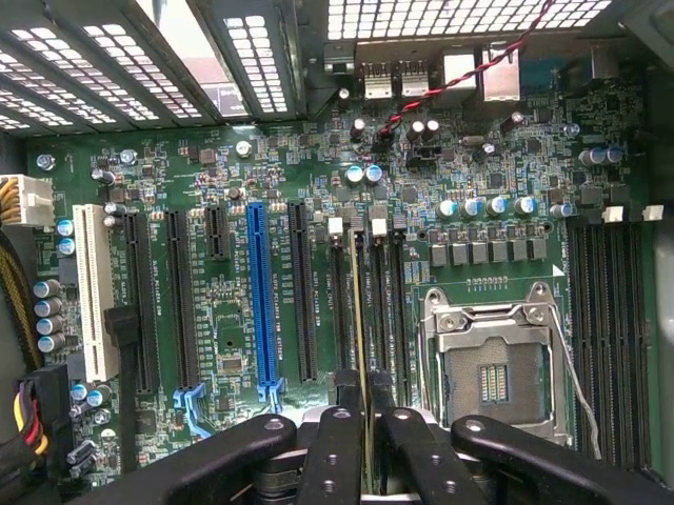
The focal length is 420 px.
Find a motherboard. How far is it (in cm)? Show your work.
Location: (281, 255)
Endpoints: (61, 309), (648, 261)
Size in the image = √((648 − 61)² + (309 − 261)²) = 589 px
True size ≈ 30.9 cm
Distance from the camera = focal length × true size ÷ size in the image = 420 × 30.9 ÷ 589 = 22.0 cm
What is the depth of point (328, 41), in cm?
17.5
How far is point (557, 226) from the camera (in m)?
0.22
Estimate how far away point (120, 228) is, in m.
0.21
